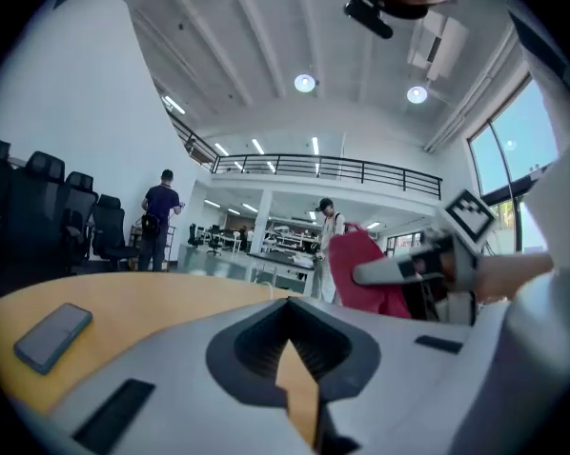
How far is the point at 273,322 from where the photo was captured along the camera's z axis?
85 mm

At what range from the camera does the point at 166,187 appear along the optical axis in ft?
5.651

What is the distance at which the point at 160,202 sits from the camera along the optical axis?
165.1 centimetres

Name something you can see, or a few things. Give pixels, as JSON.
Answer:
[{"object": "phone", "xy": [52, 335]}, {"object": "cloth", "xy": [345, 254]}]

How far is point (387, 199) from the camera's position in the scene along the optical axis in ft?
11.133

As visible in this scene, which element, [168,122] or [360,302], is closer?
[360,302]

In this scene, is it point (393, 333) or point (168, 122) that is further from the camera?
point (168, 122)

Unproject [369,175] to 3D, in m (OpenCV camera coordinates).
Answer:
(2.483, -1.540, 3.761)

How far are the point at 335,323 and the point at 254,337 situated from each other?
0.044 metres

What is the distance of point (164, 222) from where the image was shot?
1.732 metres

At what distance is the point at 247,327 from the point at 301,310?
0.040 meters

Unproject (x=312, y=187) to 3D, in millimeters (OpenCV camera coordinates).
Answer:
(779, -1141, 4024)

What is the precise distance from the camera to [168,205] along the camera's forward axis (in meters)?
1.730

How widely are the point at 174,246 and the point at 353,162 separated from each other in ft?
16.881

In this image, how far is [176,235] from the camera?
8.500 ft

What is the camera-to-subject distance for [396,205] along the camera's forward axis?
3315 millimetres

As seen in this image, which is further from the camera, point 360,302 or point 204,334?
point 360,302

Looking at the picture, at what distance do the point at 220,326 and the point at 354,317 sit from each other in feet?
0.243
